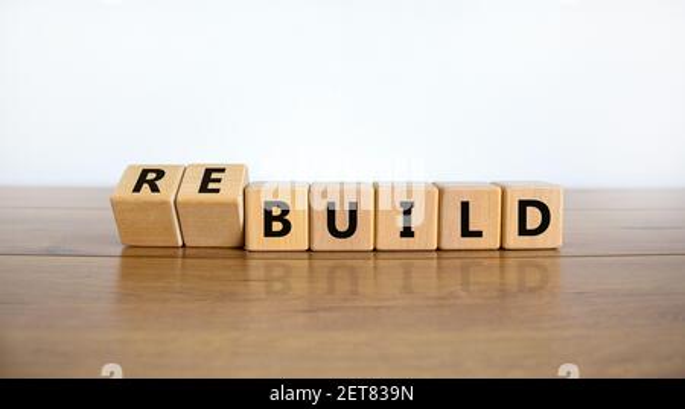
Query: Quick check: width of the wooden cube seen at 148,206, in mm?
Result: 26
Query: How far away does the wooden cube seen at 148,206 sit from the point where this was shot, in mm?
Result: 275
